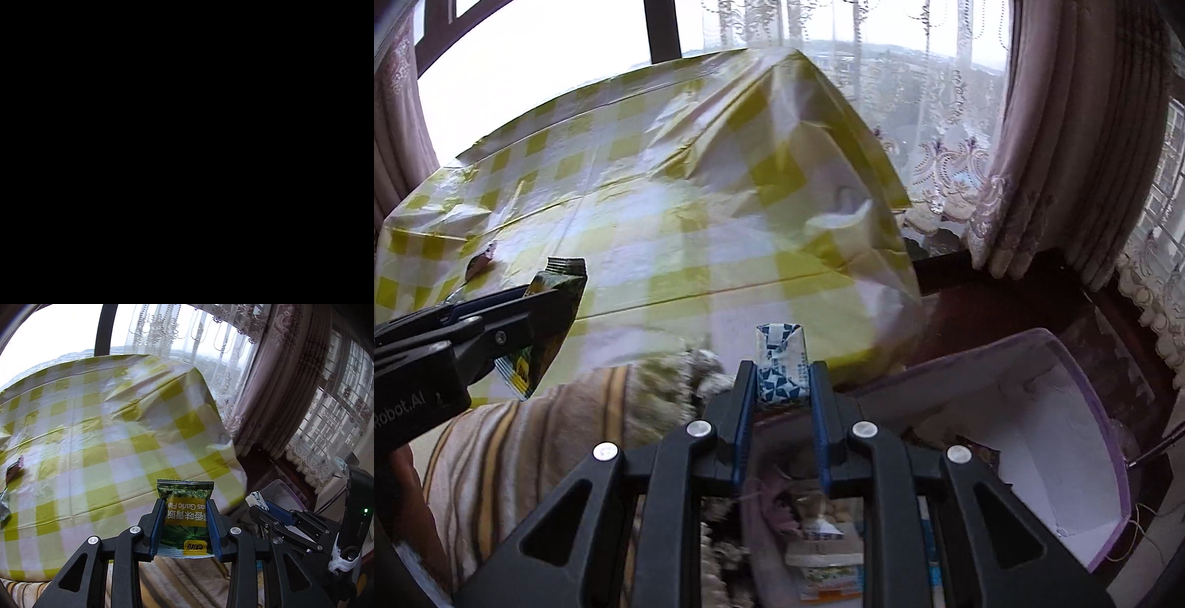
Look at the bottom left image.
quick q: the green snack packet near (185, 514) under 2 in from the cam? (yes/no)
No.
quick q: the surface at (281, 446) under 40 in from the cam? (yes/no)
No.
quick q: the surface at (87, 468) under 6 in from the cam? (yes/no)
No.
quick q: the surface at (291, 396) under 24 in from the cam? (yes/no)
No.
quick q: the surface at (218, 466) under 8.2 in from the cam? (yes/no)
No.
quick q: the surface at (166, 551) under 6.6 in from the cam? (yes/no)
Yes.
